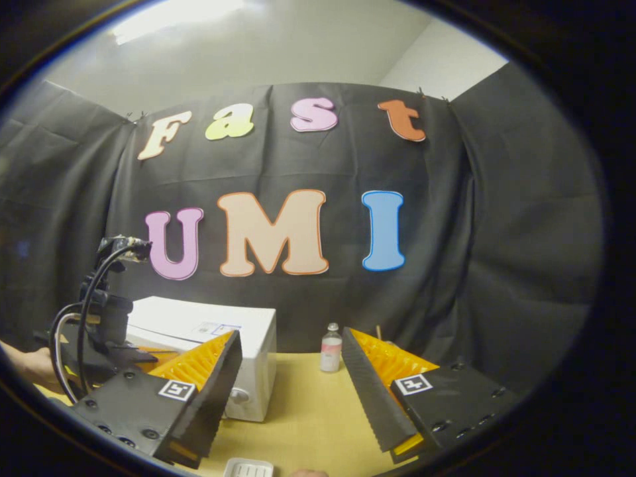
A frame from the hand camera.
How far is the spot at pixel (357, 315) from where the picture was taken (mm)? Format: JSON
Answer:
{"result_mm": 647}
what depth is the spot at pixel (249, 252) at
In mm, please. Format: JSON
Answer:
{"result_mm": 637}
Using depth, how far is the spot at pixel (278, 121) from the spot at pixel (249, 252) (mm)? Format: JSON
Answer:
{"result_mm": 590}
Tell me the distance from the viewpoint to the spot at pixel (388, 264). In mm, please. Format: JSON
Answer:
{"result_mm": 664}
